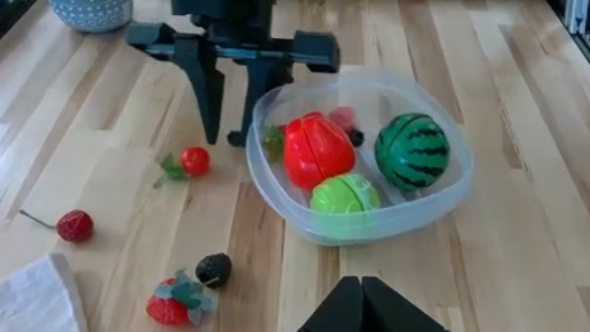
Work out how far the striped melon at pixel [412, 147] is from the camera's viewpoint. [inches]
12.2 in.
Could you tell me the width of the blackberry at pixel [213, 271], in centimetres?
2.5 cm.
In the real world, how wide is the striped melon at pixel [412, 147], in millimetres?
57 mm.
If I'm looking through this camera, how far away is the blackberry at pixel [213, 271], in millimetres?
293 mm.
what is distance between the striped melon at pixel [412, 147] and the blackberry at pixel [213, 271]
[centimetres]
17.3 cm.
